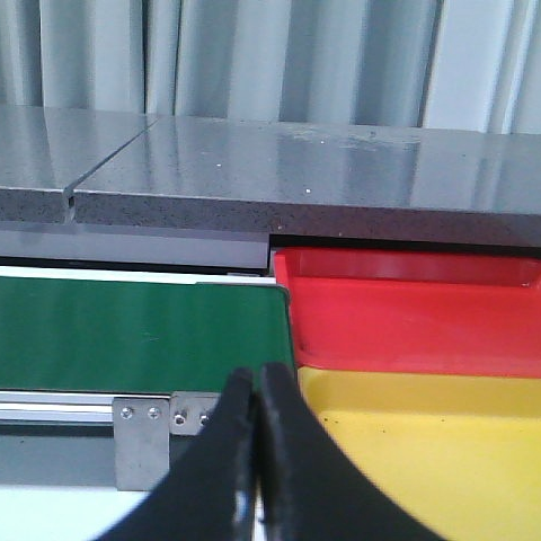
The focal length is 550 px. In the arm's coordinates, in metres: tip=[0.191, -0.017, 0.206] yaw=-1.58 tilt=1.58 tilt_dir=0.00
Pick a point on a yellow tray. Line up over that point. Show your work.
Yellow tray: at (502, 459)
Where the gripper would land: below the picture
Error right in the picture ≈ 0.161 m
Error up in the picture ≈ 0.215 m
Picture right, in the arm's axes = (cos(yaw), sin(yaw)) = (cos(-1.58), sin(-1.58)) = (-0.009, -1.000)
Picture up, in the arm's axes = (-sin(yaw), cos(yaw)) = (1.000, -0.009)
Move = error right × picture right + error up × picture up = 0.161 × (-0.009, -1.000) + 0.215 × (1.000, -0.009) = (0.214, -0.163) m
Target = tip + move = (0.191, -0.017) + (0.214, -0.163) = (0.405, -0.180) m
Length of the move = √(0.214² + (-0.163)²) = 0.269 m
Lined up to begin with (within 0.02 m)? 0.269 ≥ 0.02, so no
